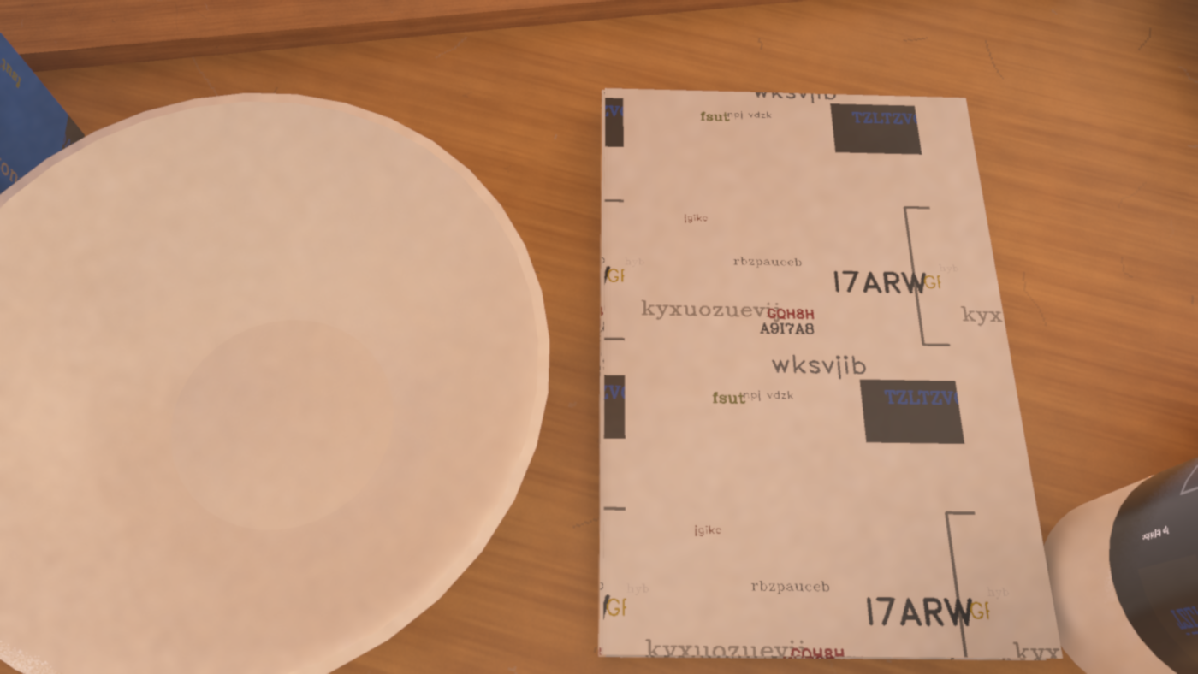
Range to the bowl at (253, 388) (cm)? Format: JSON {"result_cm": 29.3}
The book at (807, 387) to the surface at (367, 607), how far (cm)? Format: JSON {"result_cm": 14.6}
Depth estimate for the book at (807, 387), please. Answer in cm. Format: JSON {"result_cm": 29.3}
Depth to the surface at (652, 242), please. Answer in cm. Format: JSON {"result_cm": 31.0}
